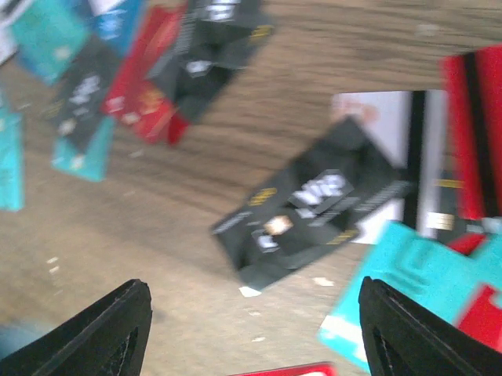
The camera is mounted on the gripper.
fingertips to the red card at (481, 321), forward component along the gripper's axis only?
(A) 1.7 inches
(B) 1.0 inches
(A) 1.7 inches
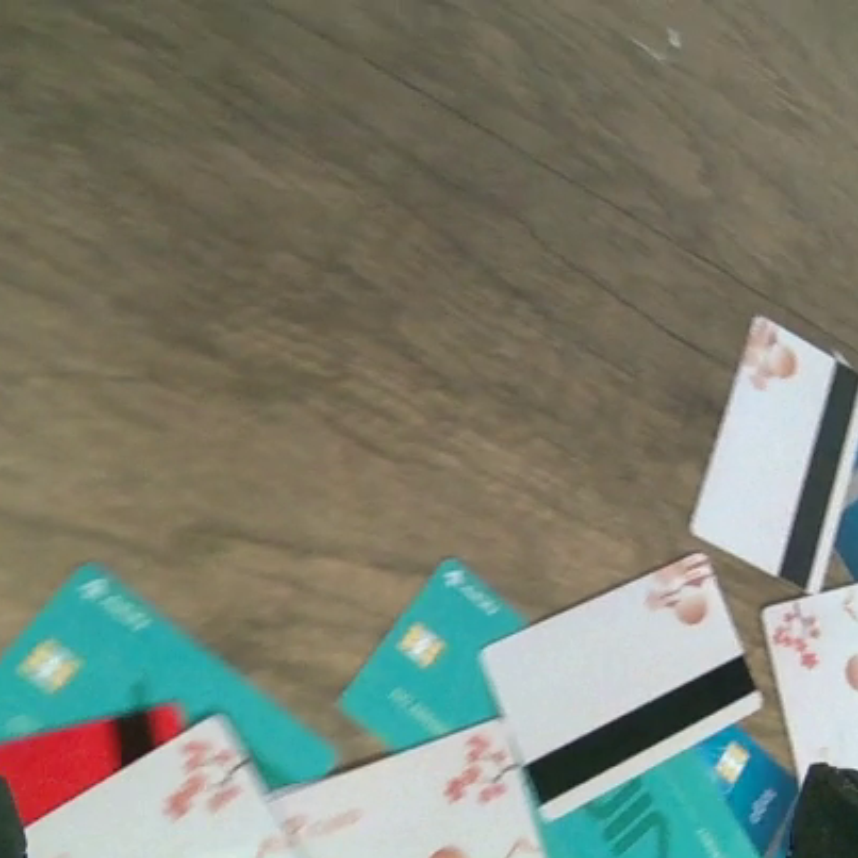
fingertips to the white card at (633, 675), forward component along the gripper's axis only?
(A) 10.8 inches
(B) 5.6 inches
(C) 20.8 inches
(B) 5.6 inches
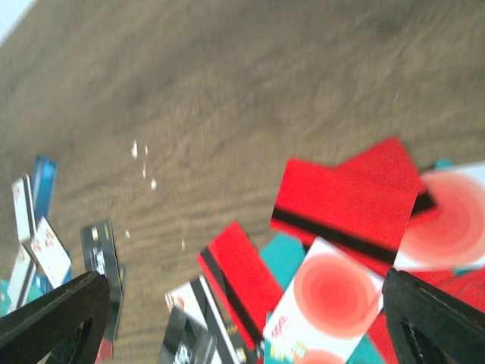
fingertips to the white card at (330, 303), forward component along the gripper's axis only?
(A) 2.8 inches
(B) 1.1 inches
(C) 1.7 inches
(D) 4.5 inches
(A) 2.8 inches
